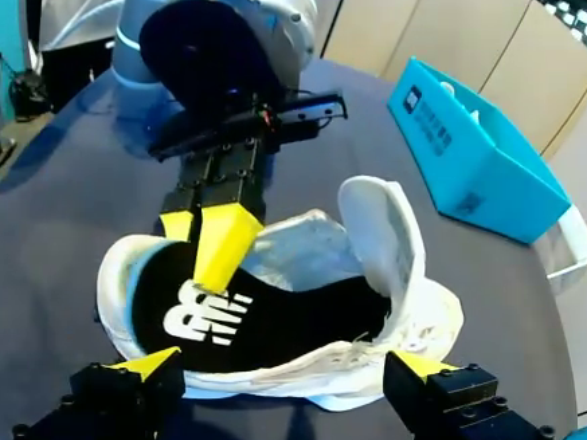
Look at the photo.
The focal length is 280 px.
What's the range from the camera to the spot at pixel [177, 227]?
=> Approximately 5.6 inches
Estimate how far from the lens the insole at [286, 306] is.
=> Approximately 6.8 inches
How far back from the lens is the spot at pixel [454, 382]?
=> Approximately 2.5 inches
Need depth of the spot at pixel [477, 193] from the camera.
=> Approximately 14.0 inches
